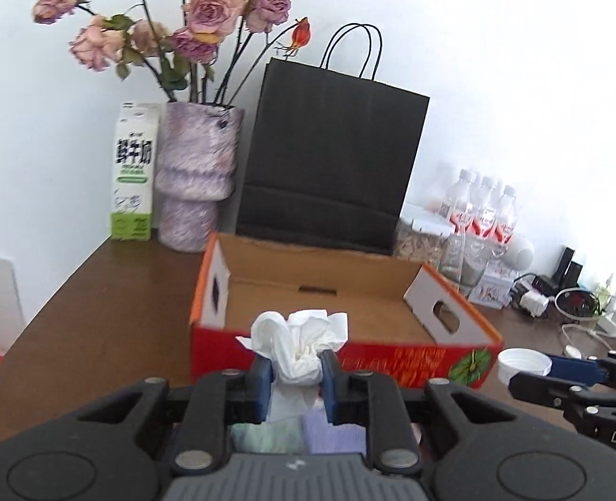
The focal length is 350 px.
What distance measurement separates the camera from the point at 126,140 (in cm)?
48.1

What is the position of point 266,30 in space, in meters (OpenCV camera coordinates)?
(-0.051, -0.289, 0.394)

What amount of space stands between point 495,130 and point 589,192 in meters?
0.370

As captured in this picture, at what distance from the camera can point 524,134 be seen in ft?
2.068

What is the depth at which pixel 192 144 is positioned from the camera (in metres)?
0.475

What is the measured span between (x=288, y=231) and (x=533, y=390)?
1.427 ft

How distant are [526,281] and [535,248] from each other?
0.281 ft

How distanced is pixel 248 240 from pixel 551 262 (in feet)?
2.552

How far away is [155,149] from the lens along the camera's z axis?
0.506 m

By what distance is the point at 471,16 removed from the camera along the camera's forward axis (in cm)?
52.8

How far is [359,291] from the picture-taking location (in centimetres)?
53.9

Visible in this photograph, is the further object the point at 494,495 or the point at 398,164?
the point at 398,164

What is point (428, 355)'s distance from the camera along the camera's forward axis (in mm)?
315

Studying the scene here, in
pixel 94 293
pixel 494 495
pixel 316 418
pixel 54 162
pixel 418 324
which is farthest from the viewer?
pixel 54 162

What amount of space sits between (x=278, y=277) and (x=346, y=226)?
5.50 inches

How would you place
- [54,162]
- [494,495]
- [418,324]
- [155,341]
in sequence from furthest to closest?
[54,162] > [418,324] > [155,341] > [494,495]

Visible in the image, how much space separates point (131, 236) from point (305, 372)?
0.528m

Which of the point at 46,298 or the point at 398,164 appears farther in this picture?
the point at 46,298

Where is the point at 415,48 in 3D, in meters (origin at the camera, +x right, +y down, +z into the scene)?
(0.202, -0.379, 0.555)

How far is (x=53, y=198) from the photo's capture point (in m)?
0.594

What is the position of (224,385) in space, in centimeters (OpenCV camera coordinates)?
(-2.3, 3.7, 9.0)

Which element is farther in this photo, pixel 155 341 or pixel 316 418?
pixel 155 341

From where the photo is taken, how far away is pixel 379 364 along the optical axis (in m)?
0.308
